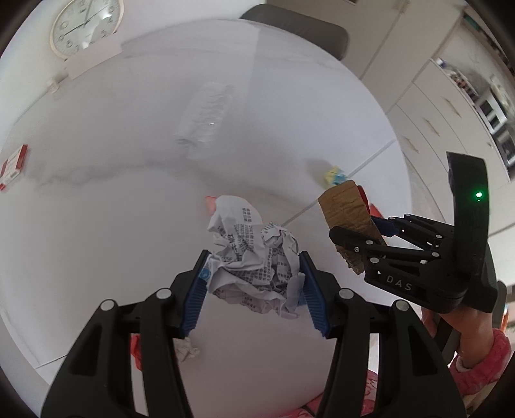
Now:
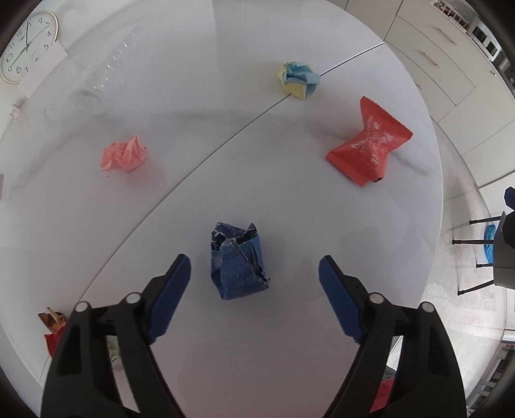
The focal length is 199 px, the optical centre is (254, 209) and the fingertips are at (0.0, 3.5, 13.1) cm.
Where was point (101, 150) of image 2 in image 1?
[197, 195]
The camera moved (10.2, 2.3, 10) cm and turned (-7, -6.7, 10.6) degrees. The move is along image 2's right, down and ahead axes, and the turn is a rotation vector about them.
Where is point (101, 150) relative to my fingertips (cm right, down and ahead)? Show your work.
Match in image 1: (197, 195)
Lens distortion: too large to triangulate
Estimated depth: about 14.5 cm
Right of the camera: about -15.0 cm
Down from the camera: about -5.8 cm
Offset = (right, down, depth) - fingertips = (-15.0, -5.8, 14.5) - (0.0, 3.5, 13.1) = (-15.0, -9.3, 1.4) cm
Between the fingers? no
